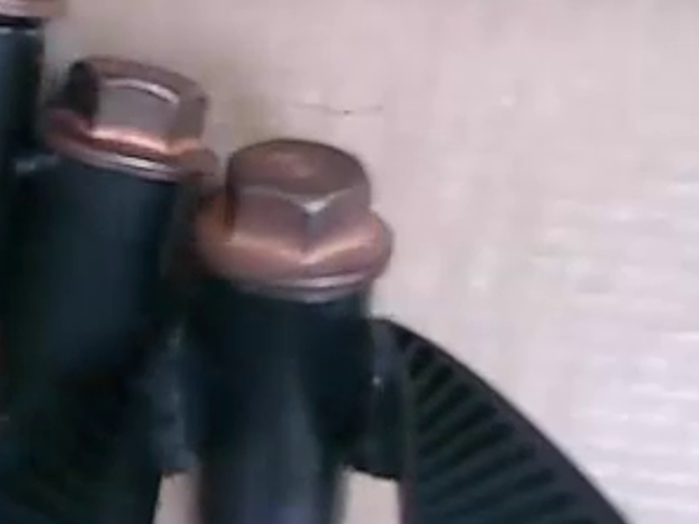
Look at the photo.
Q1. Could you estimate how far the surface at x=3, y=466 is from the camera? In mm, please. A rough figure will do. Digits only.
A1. 100

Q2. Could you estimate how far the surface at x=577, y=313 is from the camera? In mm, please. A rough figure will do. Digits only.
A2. 137

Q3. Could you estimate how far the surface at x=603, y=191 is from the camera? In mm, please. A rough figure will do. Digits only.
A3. 133

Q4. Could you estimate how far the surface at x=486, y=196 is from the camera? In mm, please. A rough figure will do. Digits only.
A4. 131

